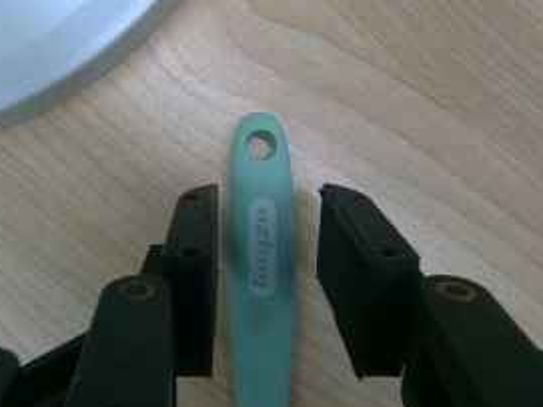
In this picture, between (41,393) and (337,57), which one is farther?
(337,57)

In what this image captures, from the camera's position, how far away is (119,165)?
0.366 ft

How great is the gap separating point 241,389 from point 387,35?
0.098m

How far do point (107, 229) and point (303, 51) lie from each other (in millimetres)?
71

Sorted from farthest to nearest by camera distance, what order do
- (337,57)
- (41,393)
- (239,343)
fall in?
(337,57)
(239,343)
(41,393)

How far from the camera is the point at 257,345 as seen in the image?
9.5 cm

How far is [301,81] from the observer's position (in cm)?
11.7

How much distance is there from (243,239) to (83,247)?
46mm

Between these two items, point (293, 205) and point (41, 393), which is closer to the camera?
point (41, 393)

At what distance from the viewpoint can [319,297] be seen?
0.119 metres

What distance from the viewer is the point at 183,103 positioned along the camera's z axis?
0.114 meters

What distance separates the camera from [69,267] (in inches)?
4.34

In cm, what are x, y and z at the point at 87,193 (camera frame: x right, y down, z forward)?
(-4.9, -0.3, 11.1)

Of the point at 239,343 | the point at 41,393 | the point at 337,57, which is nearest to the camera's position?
the point at 41,393

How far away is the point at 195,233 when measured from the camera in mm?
77

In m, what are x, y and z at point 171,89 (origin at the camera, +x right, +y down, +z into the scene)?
(-0.027, -0.030, 0.113)

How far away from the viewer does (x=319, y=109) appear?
11.8 centimetres

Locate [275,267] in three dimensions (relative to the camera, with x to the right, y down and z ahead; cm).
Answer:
(0.1, 1.4, 9.5)

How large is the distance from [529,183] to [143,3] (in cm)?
11.4

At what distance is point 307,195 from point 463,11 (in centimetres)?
6.7

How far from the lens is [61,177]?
110 millimetres

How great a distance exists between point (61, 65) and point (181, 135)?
1.33 inches
